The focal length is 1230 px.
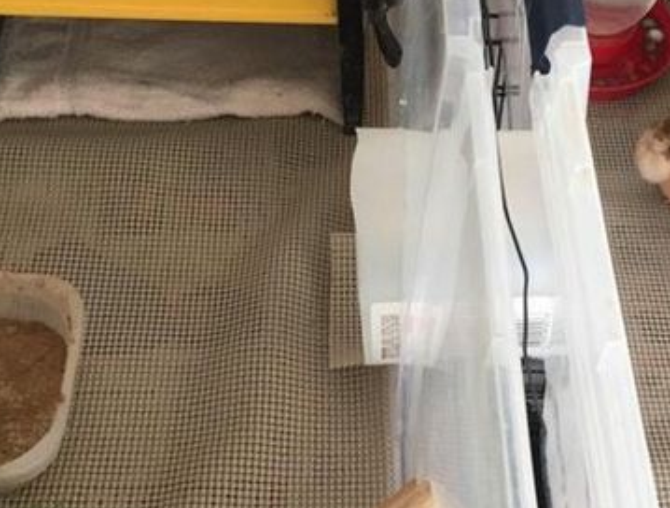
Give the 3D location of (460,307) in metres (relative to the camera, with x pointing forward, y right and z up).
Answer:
(0.89, 0.09, -0.04)

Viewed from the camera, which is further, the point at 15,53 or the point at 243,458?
the point at 15,53

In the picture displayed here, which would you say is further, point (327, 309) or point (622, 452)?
point (327, 309)

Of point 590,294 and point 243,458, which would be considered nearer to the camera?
point 590,294

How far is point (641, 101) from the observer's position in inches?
54.7

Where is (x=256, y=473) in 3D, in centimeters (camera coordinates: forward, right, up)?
(111, -7, -20)

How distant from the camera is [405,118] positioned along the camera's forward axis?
1269mm

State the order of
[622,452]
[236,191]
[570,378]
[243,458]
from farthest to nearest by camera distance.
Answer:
[236,191], [243,458], [570,378], [622,452]

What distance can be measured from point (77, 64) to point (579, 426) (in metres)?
0.79

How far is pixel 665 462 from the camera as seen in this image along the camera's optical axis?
1.12 m

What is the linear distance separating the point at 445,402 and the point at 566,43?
28 cm

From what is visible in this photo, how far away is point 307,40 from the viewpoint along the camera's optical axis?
143cm

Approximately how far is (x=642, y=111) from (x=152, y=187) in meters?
0.55

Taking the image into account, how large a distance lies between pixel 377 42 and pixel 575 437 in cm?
59

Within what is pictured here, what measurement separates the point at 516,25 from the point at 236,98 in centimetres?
41

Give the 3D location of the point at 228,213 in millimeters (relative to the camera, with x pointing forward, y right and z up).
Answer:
(1326, -112, 42)

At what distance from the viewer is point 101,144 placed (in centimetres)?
138

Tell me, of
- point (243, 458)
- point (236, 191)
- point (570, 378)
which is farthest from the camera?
point (236, 191)

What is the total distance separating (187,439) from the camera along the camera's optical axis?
1.15m

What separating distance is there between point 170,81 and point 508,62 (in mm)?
451

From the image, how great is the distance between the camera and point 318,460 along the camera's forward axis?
113cm

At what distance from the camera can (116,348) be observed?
4.02ft

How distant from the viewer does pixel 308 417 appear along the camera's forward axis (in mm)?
1158
